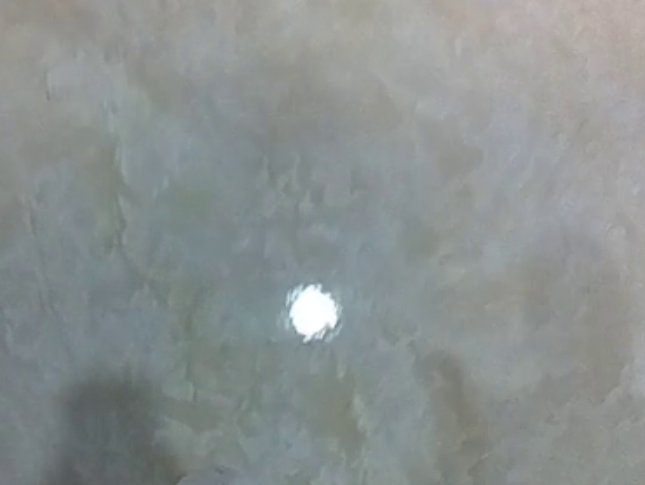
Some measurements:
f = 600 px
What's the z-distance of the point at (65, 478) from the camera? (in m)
0.218
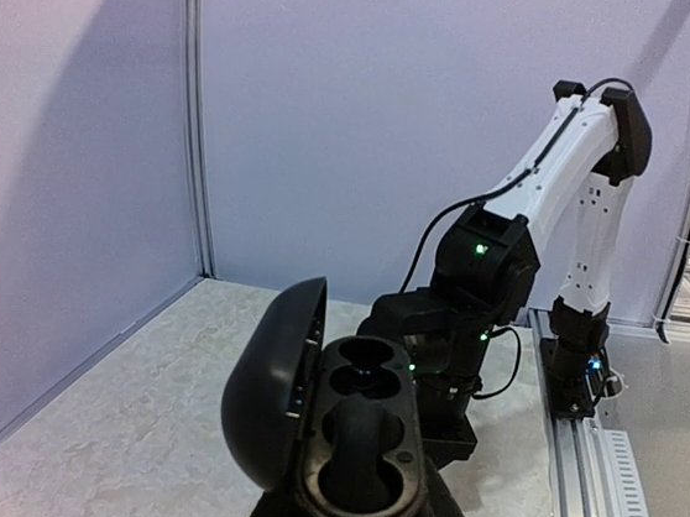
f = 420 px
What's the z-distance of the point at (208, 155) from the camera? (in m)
0.882
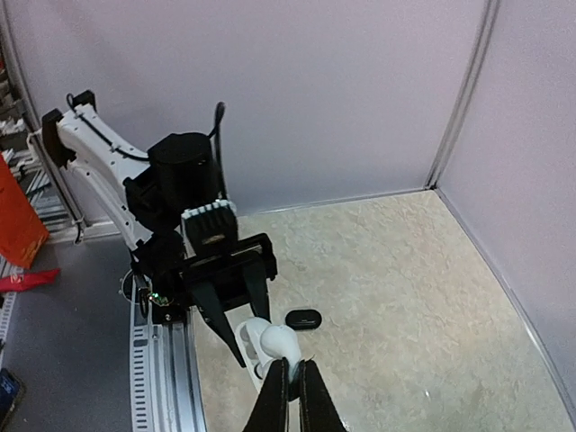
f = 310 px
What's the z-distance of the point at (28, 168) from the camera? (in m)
0.855
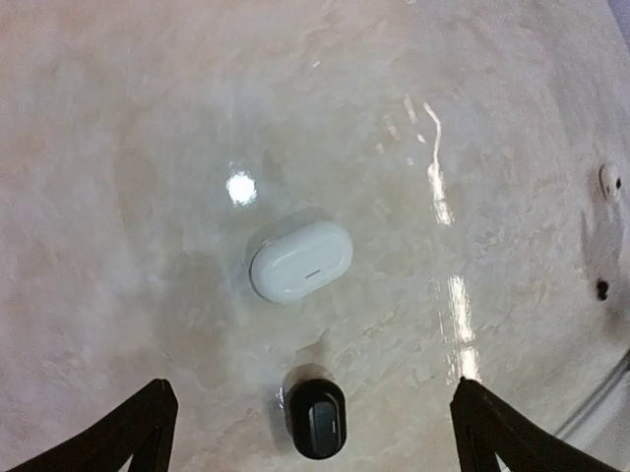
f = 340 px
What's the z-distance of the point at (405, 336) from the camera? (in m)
0.248
